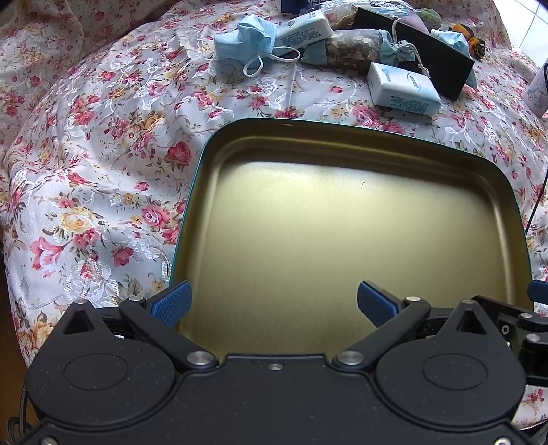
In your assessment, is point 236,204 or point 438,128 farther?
point 438,128

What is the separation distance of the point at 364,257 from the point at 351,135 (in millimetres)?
104

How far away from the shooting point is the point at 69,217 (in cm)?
13.5

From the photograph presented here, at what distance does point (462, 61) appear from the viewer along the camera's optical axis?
0.656 feet

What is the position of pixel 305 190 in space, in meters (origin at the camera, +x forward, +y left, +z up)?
(0.195, -0.022, 0.025)

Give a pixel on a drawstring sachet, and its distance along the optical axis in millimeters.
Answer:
[352, 49], 228 millimeters

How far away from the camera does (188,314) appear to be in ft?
0.510

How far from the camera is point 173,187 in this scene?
0.216m

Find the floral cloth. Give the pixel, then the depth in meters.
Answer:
(102, 154), 0.215 meters

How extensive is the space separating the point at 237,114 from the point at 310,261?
0.493ft

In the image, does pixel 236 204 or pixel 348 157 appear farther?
pixel 348 157

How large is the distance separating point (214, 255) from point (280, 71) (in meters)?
0.212

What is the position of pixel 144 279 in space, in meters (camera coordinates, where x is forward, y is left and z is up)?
(0.156, 0.091, -0.039)

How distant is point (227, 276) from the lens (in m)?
0.167

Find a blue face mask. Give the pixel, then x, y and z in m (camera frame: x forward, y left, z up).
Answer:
(245, 42), at (0.212, 0.032, 0.183)

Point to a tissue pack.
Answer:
(402, 89)

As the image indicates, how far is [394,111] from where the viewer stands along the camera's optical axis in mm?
226

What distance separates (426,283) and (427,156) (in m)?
0.117

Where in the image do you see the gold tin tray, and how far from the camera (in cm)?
(342, 239), 18.0 cm

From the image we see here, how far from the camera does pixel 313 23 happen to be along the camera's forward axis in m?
0.217

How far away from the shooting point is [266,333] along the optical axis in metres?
0.154

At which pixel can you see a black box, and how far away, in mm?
(441, 65), 219 mm

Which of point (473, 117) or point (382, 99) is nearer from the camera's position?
point (382, 99)
